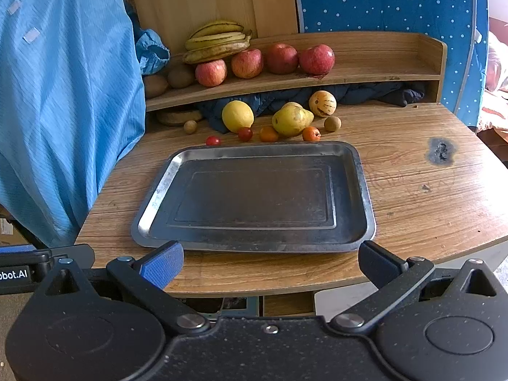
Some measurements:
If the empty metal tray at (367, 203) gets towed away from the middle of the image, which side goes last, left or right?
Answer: Left.
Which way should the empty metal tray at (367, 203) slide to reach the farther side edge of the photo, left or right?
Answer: Left.
